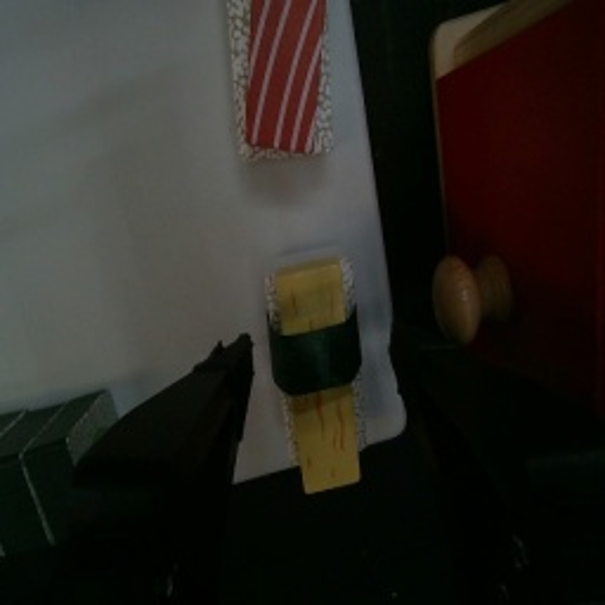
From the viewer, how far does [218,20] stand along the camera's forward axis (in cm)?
15.3

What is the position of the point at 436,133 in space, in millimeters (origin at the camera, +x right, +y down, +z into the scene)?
(58, -56, 164)

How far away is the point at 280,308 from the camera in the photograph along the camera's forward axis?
0.146 m

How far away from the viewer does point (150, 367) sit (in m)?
0.181

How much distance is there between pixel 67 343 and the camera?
17.7 cm

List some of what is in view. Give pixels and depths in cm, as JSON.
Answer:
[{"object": "striped sushi", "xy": [289, 72], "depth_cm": 12.5}, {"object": "egg sushi", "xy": [317, 372], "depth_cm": 14.7}]

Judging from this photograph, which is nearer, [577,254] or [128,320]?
[577,254]

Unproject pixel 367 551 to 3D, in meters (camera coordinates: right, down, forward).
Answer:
(0.036, 0.106, 0.209)

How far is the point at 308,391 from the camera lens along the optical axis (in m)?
0.148

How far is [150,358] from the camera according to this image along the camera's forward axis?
180mm

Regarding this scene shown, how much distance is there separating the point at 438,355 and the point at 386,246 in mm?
73

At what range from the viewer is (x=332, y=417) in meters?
0.156

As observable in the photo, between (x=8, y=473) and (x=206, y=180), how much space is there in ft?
0.402

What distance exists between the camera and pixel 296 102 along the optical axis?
12.7 centimetres

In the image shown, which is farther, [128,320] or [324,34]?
[128,320]

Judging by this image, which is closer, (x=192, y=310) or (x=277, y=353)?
(x=277, y=353)

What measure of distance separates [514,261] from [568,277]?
0.024 meters

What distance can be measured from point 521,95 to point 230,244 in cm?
11.9
